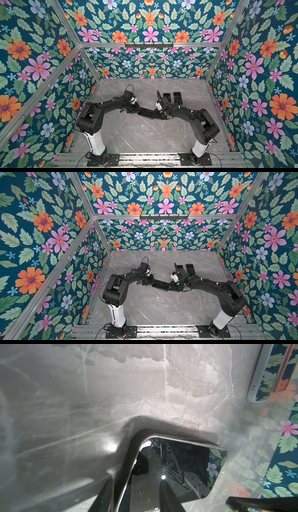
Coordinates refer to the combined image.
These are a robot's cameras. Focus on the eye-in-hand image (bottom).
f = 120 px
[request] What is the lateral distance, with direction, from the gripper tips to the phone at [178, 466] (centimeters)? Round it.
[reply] Right: 4 cm
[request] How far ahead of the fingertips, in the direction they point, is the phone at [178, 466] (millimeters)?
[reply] Around 23 mm
